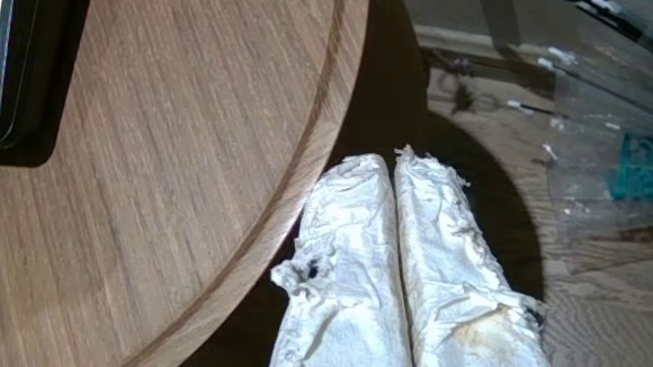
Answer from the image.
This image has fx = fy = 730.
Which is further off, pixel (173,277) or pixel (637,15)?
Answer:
pixel (637,15)
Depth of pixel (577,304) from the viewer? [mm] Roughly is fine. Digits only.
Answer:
806
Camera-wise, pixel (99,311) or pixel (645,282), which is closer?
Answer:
pixel (99,311)
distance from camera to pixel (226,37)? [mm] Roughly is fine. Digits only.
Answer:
309
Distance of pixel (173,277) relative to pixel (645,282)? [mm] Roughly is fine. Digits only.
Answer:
657
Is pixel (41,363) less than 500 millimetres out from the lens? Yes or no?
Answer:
Yes.
